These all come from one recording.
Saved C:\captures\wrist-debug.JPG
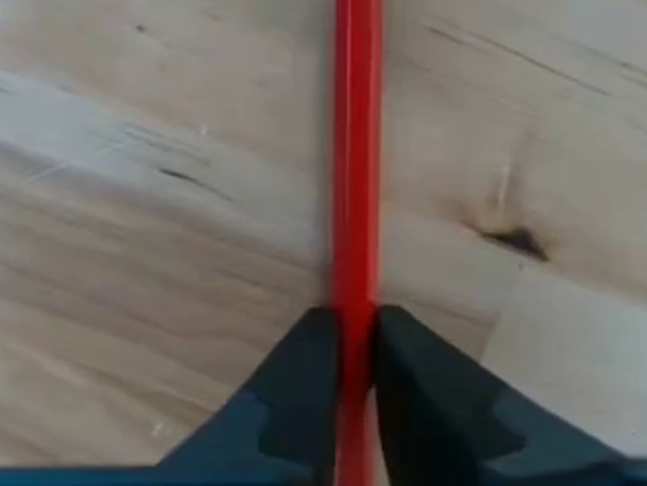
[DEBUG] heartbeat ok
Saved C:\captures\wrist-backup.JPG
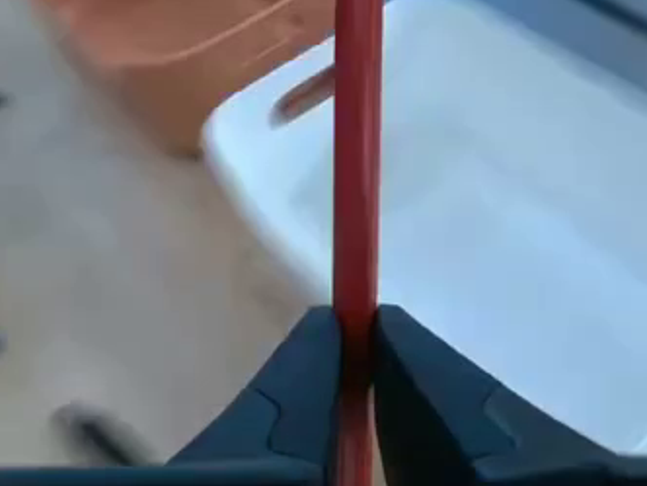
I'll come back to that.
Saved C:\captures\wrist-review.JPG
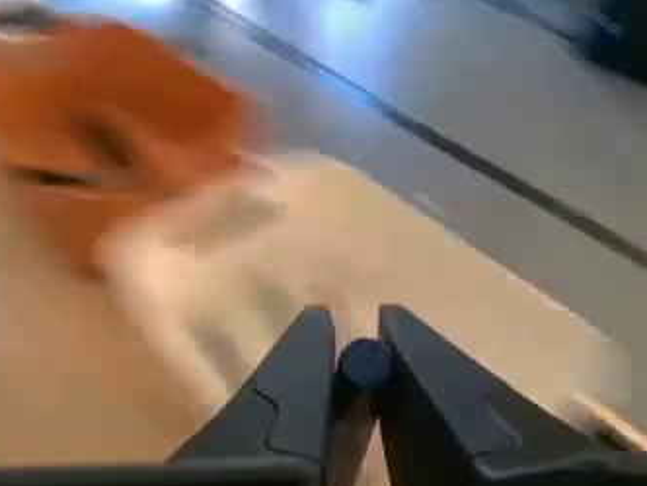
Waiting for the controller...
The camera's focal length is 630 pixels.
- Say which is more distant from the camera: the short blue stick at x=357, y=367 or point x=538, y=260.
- Point x=538, y=260.
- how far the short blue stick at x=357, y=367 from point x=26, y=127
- ~46.4 centimetres.
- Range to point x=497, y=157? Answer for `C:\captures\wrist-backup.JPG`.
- ~31.5 centimetres.
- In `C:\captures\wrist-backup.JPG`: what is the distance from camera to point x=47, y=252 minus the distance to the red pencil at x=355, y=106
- ~21.7 centimetres.
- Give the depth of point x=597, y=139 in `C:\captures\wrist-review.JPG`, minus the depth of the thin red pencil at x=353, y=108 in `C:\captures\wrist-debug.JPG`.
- 211.4 centimetres.
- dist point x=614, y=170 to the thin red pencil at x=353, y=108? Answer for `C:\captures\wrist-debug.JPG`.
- ~4.4 centimetres.
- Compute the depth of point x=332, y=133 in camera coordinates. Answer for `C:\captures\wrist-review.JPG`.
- ~210.5 centimetres.
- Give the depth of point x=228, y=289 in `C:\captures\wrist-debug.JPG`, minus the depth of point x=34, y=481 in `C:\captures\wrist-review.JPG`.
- 6.8 centimetres.
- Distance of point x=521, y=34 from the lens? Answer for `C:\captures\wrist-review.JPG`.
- ~280.8 centimetres.
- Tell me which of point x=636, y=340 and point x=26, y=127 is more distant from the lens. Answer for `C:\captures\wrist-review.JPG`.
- Point x=636, y=340.
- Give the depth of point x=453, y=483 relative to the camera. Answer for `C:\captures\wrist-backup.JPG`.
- ~6.4 centimetres.
